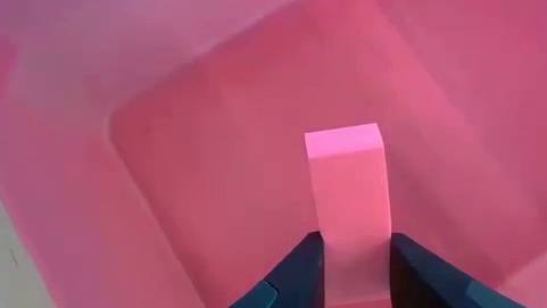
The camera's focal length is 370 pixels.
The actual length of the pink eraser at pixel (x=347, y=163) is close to 4.9 cm.
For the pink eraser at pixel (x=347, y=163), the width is 1.9 cm.
